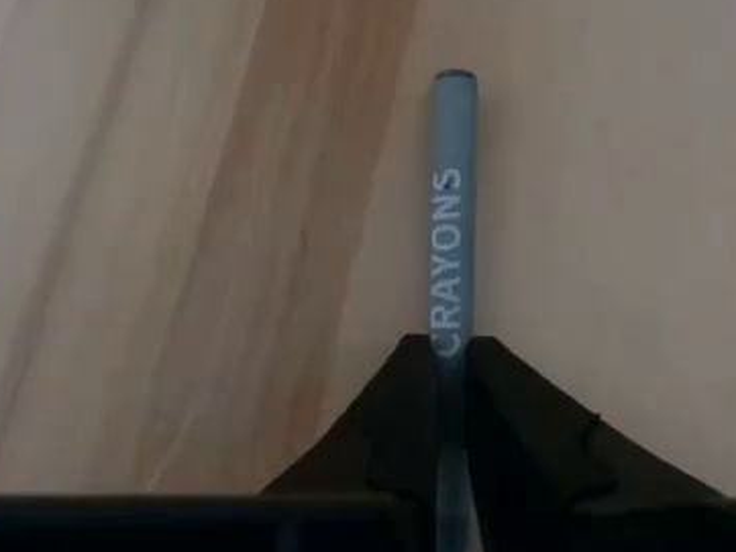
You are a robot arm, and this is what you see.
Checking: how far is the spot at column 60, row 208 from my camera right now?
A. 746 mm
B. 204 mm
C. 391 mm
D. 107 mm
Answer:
D.
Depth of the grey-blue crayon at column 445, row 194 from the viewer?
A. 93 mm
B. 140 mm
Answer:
A.
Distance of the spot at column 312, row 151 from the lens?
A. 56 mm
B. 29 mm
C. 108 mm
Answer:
C.
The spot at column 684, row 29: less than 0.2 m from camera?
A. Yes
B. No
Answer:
A.
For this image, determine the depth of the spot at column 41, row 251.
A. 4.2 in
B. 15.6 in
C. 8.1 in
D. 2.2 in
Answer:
A.
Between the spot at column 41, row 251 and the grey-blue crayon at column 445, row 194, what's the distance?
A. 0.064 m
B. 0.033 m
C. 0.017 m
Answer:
A.
